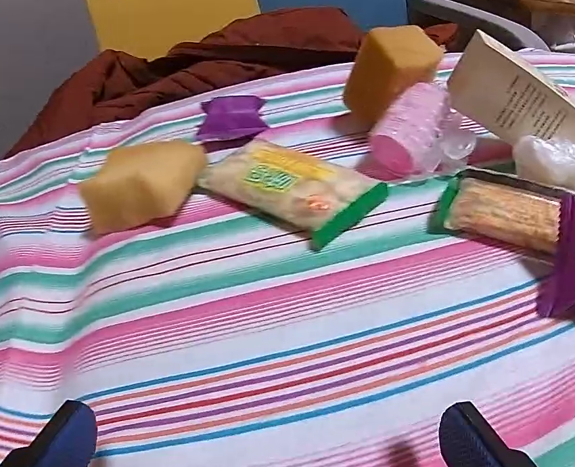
Query: Distance between the maroon cloth at <216, 62> and the pink roll at <405, 133> please
[A] 38 cm
[B] 81 cm
[C] 170 cm
Result: A
Query: Judge whether the maroon cloth at <216, 62> lies more than 100 cm away from the camera.
[A] Yes
[B] No
Result: B
Query: Please give distance of the cream box at <517, 96> from point <176, 149>.
[A] 21 cm
[B] 15 cm
[C] 10 cm
[D] 31 cm
Result: A
Query: Please report the distance between the lens and the pink roll at <405, 133>.
[A] 15 cm
[B] 24 cm
Result: B
Query: Give the depth of the cream box at <517, 96> relative to the camera.
[A] 40 cm
[B] 142 cm
[C] 21 cm
[D] 76 cm
Result: C
Query: So how far away from us is point <176, 149> in this picture?
[A] 46 cm
[B] 25 cm
Result: B
Query: Could you check which is nearer to the camera, point <444, 241> or point <311, 71>?
[A] point <444, 241>
[B] point <311, 71>
Result: A
